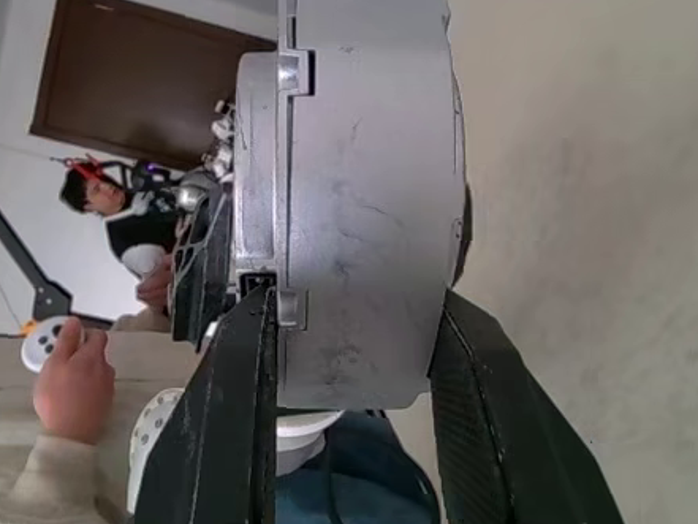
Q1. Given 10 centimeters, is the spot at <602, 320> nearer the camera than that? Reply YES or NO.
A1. NO

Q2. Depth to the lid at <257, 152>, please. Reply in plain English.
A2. I'd say 9.5 centimeters.

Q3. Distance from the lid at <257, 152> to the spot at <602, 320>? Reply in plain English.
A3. Estimated: 21.3 centimeters.

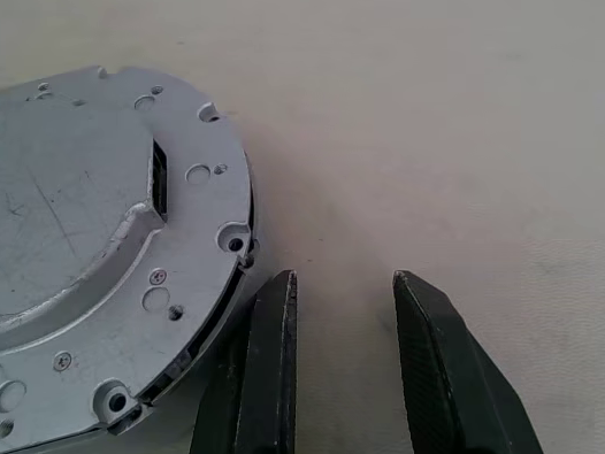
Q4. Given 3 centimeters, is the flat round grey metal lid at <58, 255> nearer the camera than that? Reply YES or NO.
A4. NO

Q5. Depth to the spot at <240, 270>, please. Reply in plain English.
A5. I'd say 7.6 centimeters.

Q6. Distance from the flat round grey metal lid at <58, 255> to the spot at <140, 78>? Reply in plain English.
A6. Estimated: 4.5 centimeters.

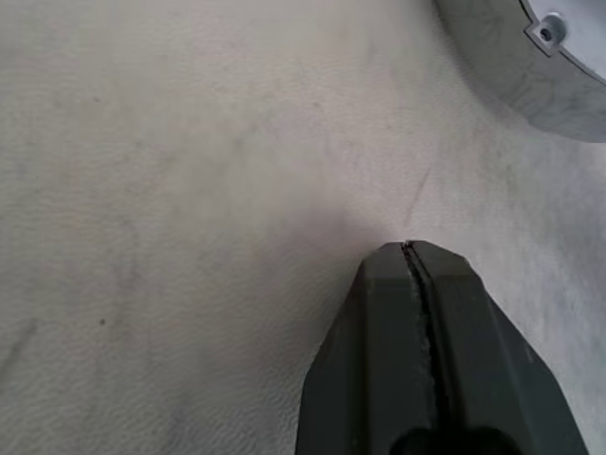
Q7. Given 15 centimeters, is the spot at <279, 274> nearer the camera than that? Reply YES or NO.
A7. YES

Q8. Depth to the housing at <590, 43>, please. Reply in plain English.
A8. I'd say 10.7 centimeters.

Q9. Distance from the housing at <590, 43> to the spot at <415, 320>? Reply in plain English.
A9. Estimated: 7.8 centimeters.

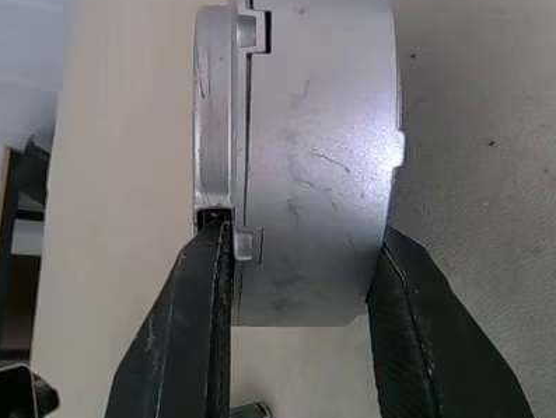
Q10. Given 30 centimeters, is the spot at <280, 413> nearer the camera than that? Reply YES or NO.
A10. YES

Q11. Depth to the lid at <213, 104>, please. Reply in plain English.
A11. I'd say 9.0 centimeters.

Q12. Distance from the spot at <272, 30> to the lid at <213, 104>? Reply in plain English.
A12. Estimated: 1.6 centimeters.

